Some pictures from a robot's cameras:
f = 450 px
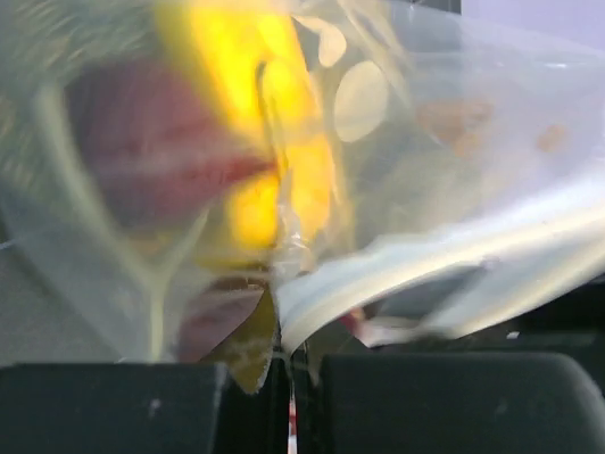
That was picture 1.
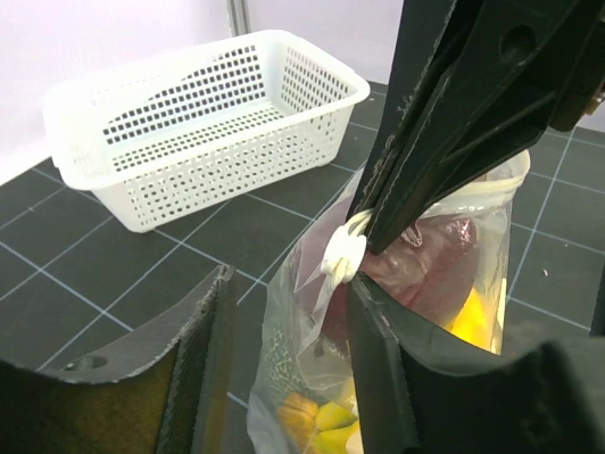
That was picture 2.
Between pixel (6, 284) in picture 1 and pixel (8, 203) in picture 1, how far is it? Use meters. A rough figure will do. Measured point to point, pixel (8, 203) in picture 1 and pixel (6, 284) in picture 1 are 0.05 metres apart.
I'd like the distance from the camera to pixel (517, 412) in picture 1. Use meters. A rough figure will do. The z-distance from the camera to pixel (517, 412) in picture 1 is 0.03 metres.
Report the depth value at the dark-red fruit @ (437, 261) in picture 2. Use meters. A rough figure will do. In camera coordinates, the dark-red fruit @ (437, 261) in picture 2 has a depth of 0.17 metres.
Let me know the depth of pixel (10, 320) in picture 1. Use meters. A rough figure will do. The distance between the lens and pixel (10, 320) in picture 1 is 0.25 metres.
